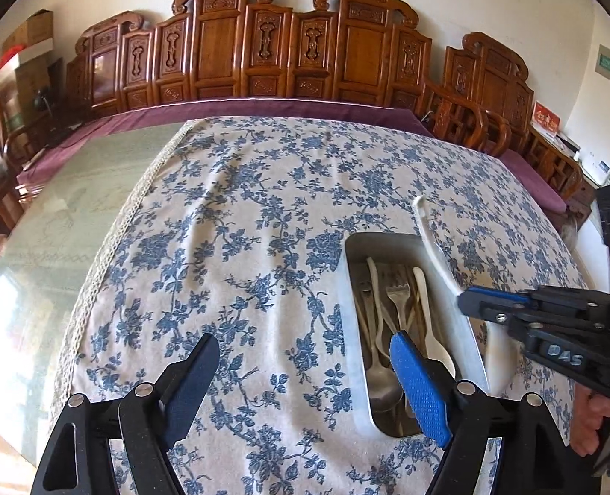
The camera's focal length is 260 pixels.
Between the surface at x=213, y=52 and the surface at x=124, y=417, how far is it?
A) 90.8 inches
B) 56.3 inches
B
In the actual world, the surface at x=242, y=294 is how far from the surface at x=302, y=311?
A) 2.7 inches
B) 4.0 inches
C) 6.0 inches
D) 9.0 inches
A
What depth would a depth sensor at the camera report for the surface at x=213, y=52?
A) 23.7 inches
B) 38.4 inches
B
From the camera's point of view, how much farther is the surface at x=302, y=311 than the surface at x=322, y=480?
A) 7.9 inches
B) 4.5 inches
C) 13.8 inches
B
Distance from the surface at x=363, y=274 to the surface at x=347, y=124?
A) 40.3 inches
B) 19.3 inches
B
